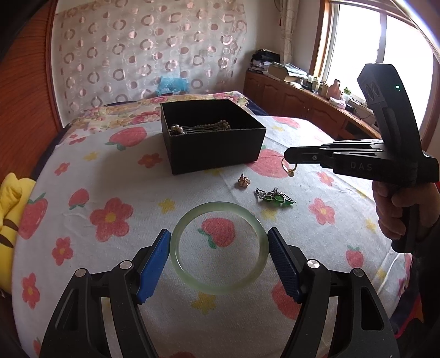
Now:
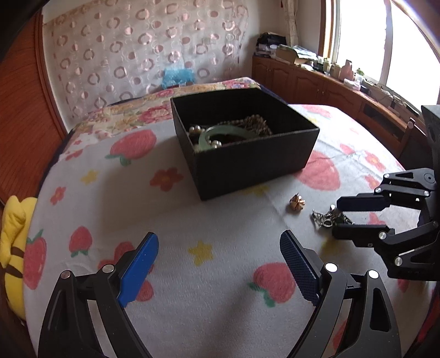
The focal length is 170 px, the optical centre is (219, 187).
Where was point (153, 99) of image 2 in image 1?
[146, 104]
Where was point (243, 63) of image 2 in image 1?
[236, 77]
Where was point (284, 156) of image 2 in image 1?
[235, 147]
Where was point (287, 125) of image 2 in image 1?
[246, 128]
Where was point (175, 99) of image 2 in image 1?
[164, 103]
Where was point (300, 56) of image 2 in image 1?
[290, 73]
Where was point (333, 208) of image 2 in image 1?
[276, 189]
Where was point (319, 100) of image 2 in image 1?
[304, 116]
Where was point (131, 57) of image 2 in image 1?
[131, 60]
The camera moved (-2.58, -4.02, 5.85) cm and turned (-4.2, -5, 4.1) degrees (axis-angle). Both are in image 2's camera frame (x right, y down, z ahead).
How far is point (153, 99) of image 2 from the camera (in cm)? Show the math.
In image 1: (146, 104)
Lens distortion: too large to triangulate
Depth ≈ 104.8 cm
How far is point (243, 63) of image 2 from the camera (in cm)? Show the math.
In image 1: (236, 77)
Lens distortion: too large to triangulate
Depth ≈ 171.0 cm
